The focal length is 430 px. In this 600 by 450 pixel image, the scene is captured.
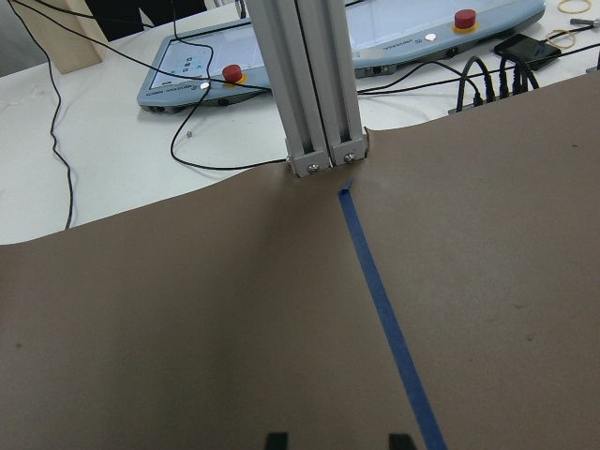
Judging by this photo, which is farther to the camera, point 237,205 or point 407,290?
point 237,205

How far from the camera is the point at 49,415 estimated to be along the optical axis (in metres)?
0.32

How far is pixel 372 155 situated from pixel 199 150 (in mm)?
327

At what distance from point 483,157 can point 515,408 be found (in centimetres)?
20.0

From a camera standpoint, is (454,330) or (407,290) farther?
(407,290)

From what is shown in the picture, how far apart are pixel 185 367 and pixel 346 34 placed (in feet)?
0.87

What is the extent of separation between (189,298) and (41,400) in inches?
5.24

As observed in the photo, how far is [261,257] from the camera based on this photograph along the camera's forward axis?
1.183 ft

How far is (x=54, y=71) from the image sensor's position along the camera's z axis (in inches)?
36.13

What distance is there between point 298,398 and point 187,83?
0.57 m

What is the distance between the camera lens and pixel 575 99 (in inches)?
14.84

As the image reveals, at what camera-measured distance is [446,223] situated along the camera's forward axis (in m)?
0.34

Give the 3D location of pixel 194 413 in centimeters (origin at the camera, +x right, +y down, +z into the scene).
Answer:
(-7.3, 13.0, 29.6)

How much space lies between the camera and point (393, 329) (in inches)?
11.63

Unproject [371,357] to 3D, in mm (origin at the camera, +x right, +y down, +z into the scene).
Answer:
(47, 89, 288)

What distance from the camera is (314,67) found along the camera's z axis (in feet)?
1.04

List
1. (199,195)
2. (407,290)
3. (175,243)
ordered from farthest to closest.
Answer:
(199,195)
(175,243)
(407,290)

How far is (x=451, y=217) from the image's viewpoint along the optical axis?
1.109ft

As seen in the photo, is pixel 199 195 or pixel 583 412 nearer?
pixel 583 412

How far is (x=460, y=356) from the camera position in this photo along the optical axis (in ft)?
0.90

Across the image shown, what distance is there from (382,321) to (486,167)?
0.525 feet

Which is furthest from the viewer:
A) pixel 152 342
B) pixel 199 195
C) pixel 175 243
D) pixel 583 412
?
pixel 199 195

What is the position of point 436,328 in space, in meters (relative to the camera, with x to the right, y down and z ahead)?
(0.090, 0.070, 0.289)
